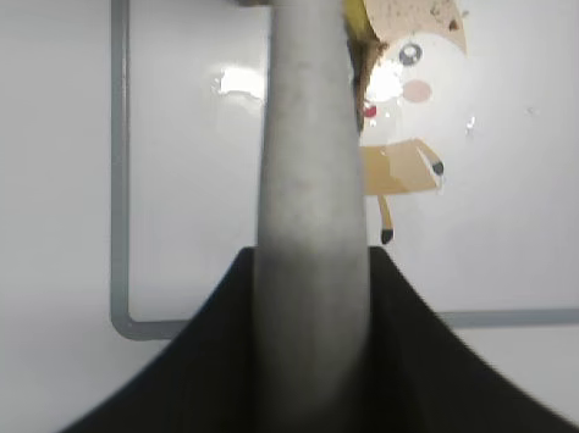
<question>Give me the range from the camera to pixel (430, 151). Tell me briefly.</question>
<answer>The camera is separated from pixel (430, 151) by 26.8 centimetres.</answer>
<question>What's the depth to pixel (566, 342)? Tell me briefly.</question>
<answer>The distance from the camera to pixel (566, 342) is 27.7 centimetres.</answer>
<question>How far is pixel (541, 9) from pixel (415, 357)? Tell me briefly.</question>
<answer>A string stretched from pixel (541, 9) to pixel (415, 357) would measure 23.9 centimetres.</answer>
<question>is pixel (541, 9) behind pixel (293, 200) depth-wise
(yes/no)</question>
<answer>yes</answer>
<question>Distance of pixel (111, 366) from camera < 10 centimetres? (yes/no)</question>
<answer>no</answer>
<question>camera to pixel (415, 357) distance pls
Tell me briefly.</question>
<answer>Seen from the camera, pixel (415, 357) lies at a depth of 7.8 centimetres.</answer>
